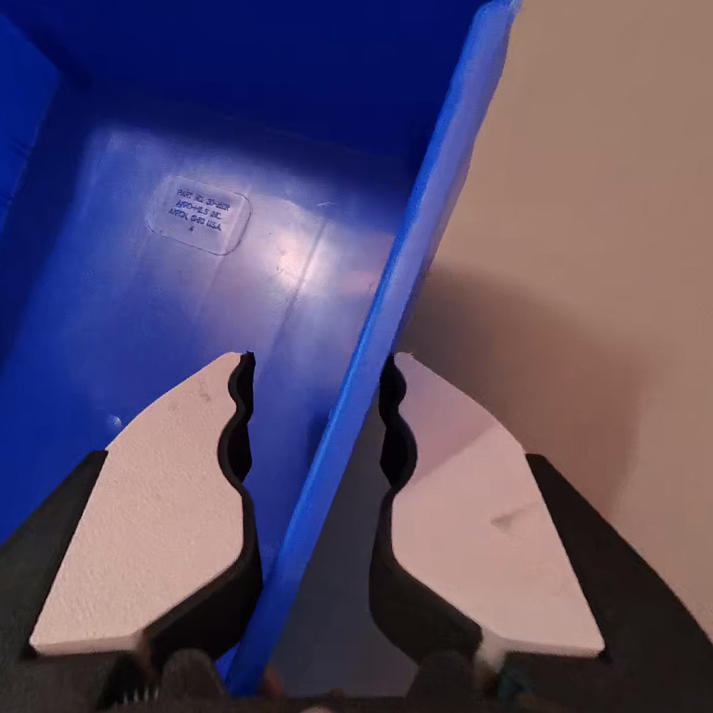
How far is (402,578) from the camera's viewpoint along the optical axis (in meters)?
0.069

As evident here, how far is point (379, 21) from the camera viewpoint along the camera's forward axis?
13.6 centimetres

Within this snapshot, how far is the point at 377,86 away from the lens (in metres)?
0.156

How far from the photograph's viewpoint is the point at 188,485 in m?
0.081

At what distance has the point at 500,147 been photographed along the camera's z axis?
0.796 feet

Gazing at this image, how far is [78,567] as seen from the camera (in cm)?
6.6

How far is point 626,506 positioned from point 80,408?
0.704 ft

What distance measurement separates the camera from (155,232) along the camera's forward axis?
194 mm

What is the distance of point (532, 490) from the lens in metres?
0.086

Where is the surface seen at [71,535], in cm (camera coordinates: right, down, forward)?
(-4.4, 2.8, 7.1)

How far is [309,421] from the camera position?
17.1 cm

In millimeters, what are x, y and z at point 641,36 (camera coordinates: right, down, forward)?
(123, -139, 244)

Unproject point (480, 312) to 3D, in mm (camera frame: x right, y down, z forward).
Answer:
(52, -17, 224)
